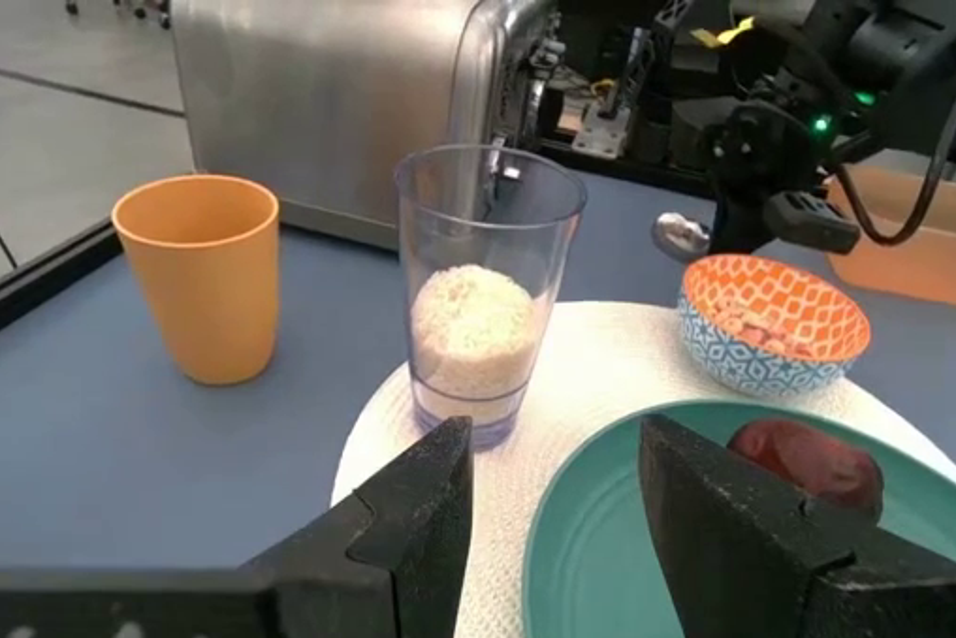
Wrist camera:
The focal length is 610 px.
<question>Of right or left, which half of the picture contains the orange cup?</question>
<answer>left</answer>
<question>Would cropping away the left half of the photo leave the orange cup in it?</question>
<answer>no</answer>
